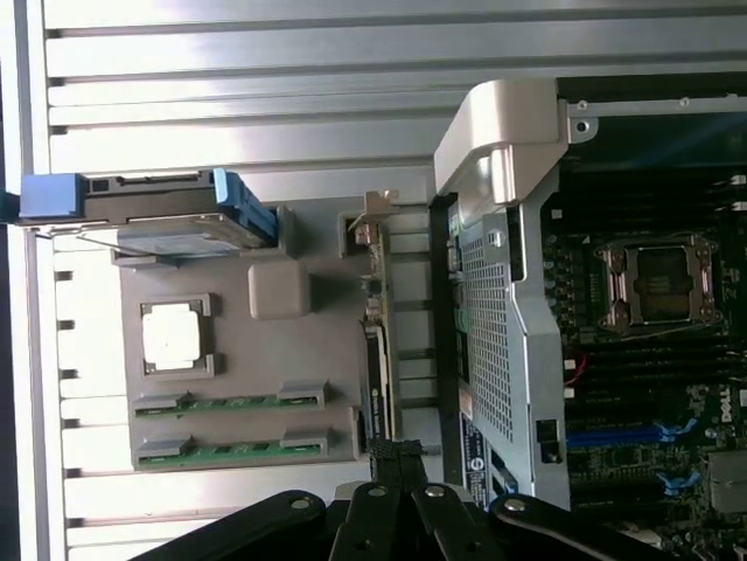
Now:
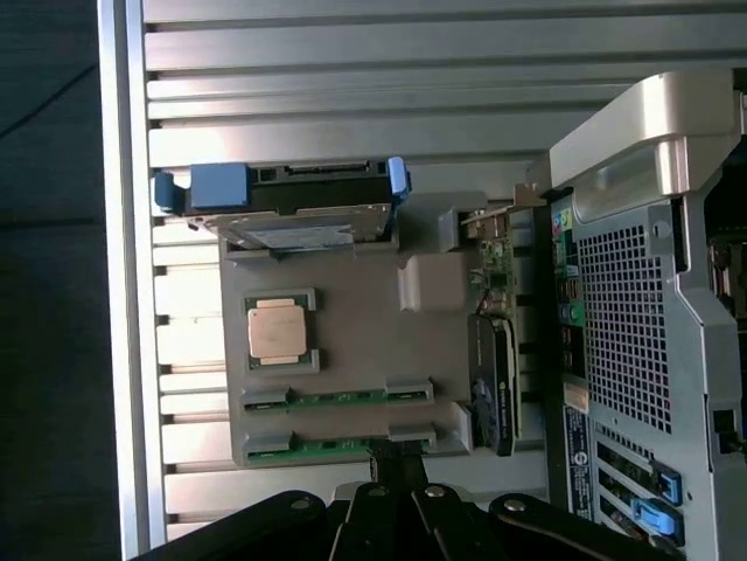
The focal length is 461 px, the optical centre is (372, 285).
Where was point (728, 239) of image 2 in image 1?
[626, 243]
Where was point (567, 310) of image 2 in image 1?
[459, 316]
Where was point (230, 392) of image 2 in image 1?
[128, 396]
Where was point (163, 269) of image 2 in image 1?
[67, 274]
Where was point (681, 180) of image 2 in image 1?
[509, 189]
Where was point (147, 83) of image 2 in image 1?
[49, 89]
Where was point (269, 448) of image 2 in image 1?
[159, 452]
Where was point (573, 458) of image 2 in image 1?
[470, 464]
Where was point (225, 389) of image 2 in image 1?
[124, 394]
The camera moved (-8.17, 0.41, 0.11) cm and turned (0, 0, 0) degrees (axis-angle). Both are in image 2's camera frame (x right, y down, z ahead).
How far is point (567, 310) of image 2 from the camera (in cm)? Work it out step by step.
Match in image 1: (459, 316)
Lens distortion: small
With the camera's turn undone = (459, 316) rotated by (0, 0, 0) degrees = (459, 316)
Disparity in x = 459 − 567 = -108 px
Pixels from centre = 459 − 372 = 87 px
Depth = (focal length × move right − pixels from centre × move ahead) / disparity = (461 × (-8.17) − 87 × 0.11) / (-108) = (-3766.37 − 9.57) / (-108) = -3775.94 / (-108) = 35.0 cm
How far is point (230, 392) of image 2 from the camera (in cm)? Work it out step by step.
Match in image 1: (128, 396)
Lens distortion: small
With the camera's turn undone = (128, 396) rotated by (0, 0, 0) degrees = (128, 396)
Disparity in x = 128 − 230 = -102 px
Pixels from centre = 128 − 372 = -244 px
Depth = (focal length × move right − pixels from centre × move ahead) / disparity = (461 × (-8.17) − (-244) × 0.11) / (-102) = (-3766.37 − (-26.84)) / (-102) = -3739.53 / (-102) = 36.7 cm
